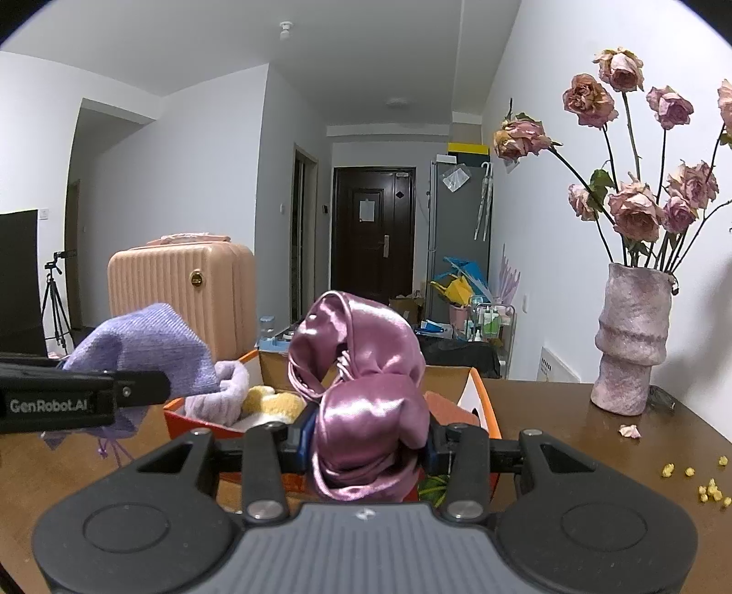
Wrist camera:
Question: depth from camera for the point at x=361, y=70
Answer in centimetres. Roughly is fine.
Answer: Approximately 254 centimetres.

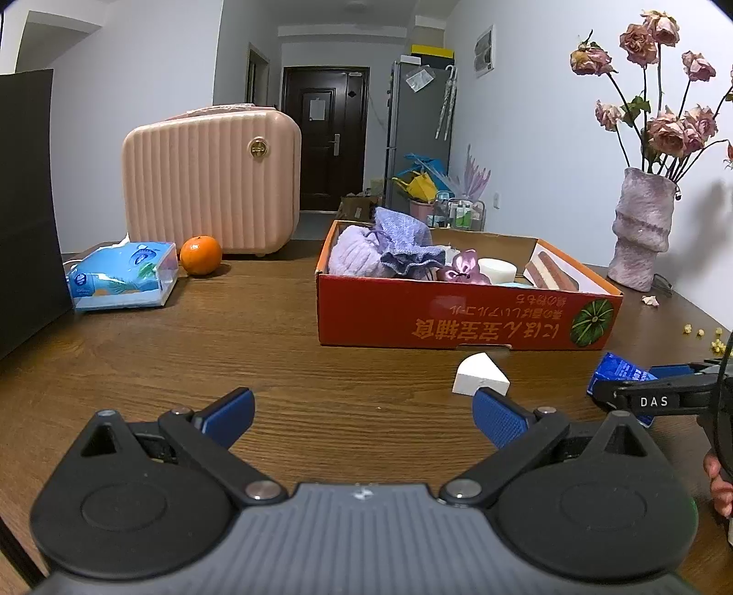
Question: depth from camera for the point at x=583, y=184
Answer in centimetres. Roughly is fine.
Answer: Approximately 101 centimetres.

